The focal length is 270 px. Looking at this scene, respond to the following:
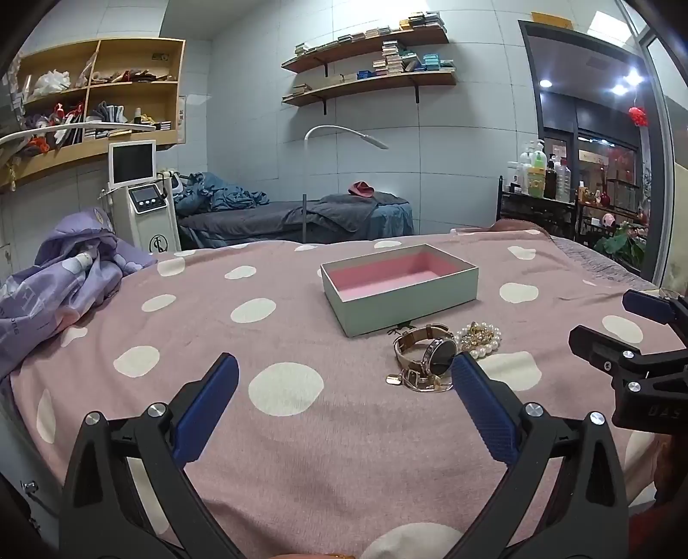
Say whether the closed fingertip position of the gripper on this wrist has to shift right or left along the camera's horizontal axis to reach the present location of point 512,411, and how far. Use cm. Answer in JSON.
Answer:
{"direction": "right", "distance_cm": 5.2}

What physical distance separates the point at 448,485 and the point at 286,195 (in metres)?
2.169

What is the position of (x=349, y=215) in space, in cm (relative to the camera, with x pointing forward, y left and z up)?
(106.4, -2.5, 25.6)

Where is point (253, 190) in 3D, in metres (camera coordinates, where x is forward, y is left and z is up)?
(2.239, 0.827, 0.801)

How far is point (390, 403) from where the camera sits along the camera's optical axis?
0.195 m

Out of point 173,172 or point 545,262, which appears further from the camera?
point 173,172

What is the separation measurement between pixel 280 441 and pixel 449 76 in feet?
5.354

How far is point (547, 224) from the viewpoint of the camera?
0.804 meters

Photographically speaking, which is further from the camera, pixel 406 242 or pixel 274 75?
pixel 274 75

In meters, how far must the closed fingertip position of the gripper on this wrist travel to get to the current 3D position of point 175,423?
0.089

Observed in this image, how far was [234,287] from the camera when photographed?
1.507 feet

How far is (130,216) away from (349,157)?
1419 millimetres

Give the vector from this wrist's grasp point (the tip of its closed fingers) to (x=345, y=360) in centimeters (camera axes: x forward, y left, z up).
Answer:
(12.9, -0.2, -4.9)

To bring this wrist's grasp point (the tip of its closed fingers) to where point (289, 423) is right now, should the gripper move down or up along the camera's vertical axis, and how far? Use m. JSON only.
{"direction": "down", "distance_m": 0.078}

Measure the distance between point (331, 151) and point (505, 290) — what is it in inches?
66.25

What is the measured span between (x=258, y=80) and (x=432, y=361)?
2.591m

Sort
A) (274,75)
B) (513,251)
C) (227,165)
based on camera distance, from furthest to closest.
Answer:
(227,165) > (274,75) > (513,251)

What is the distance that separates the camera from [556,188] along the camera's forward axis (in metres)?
0.771

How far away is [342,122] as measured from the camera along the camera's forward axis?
1.606 metres

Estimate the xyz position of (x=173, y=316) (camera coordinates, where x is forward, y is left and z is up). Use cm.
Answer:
(34.9, 26.6, -6.1)

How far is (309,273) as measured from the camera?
50.5 centimetres

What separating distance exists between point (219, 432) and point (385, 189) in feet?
5.438

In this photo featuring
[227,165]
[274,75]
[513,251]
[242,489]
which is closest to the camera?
[242,489]

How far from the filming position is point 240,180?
2299mm

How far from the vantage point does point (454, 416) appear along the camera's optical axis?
0.556 feet

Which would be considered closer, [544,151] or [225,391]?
[225,391]

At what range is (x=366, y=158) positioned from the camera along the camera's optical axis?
1.619 meters
